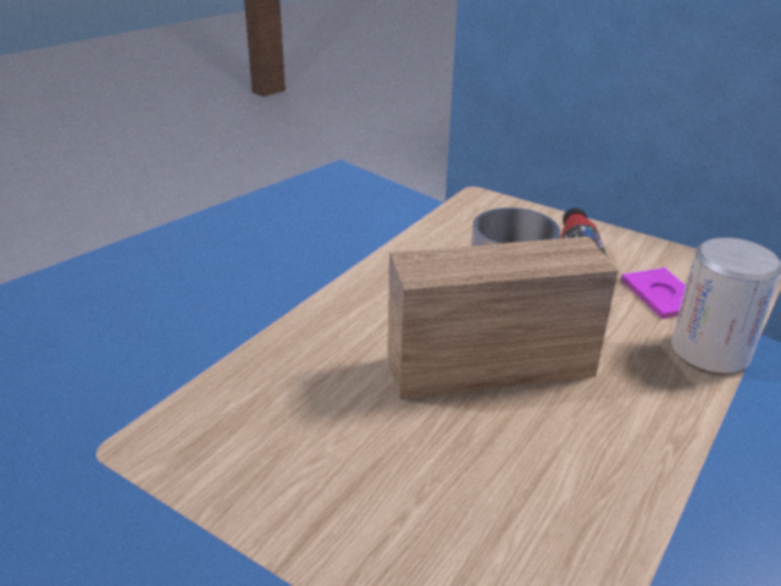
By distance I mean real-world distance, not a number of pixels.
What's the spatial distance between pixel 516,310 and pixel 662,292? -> 10.4 in.
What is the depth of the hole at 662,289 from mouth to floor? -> 0.2 in.
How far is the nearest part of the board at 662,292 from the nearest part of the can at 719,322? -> 1.0 in.
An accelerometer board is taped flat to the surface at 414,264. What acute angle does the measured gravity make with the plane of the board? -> 90°.
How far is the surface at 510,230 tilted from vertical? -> 0°.
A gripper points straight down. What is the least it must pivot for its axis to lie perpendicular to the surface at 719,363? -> 90°.
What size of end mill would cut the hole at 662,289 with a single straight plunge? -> 1.1 in.
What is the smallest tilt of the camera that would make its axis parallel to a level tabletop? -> 33°.
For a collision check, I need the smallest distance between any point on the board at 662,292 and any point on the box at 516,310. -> 4.3 in.
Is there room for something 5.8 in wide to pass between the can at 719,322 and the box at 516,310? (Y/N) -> N.
